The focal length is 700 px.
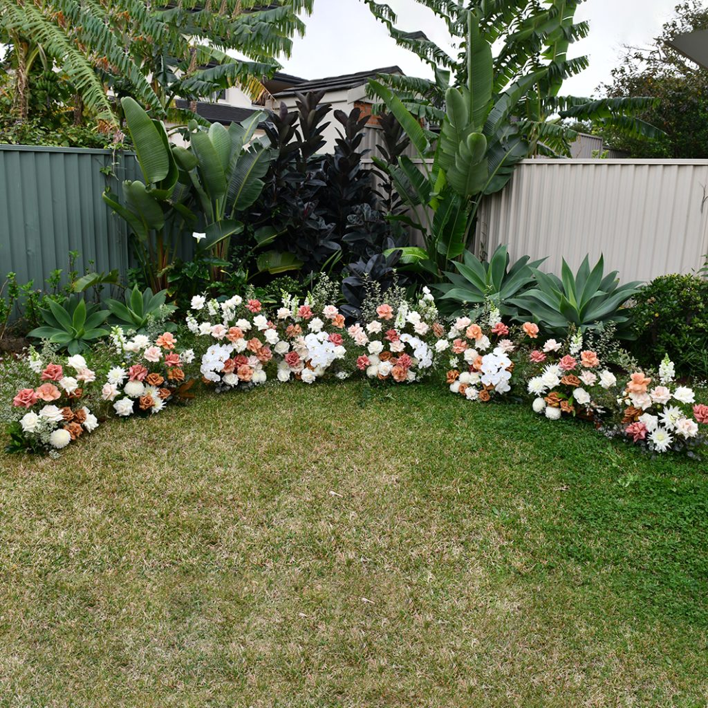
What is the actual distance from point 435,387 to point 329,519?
2.23 meters

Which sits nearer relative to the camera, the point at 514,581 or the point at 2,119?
the point at 514,581

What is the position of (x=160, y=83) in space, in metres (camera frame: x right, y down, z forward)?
(-2.81, -3.93, 10.22)

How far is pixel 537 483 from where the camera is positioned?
4.32 m

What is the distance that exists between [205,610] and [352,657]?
2.37 ft

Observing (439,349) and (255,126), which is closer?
(439,349)

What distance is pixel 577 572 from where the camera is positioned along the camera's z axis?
11.5 ft

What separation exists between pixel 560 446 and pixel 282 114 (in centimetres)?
484

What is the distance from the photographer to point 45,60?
939 centimetres

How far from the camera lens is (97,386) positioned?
211 inches

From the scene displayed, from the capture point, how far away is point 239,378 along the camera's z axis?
18.5 feet

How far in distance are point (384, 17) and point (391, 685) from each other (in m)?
9.17

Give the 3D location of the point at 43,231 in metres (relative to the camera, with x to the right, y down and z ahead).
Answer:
(-3.04, -1.20, 6.90)

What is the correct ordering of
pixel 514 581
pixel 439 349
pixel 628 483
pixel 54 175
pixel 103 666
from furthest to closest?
pixel 54 175 > pixel 439 349 > pixel 628 483 > pixel 514 581 > pixel 103 666

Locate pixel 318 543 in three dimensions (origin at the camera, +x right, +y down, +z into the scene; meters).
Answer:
(-0.19, 0.99, 3.70)

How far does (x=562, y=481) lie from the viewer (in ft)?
14.2

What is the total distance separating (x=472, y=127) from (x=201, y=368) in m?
3.81

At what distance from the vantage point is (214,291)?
24.1 ft

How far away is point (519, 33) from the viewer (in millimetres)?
8508

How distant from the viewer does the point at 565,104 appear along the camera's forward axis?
9172 mm

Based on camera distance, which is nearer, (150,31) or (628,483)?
(628,483)

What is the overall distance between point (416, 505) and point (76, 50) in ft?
24.7

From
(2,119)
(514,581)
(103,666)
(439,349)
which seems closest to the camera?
(103,666)
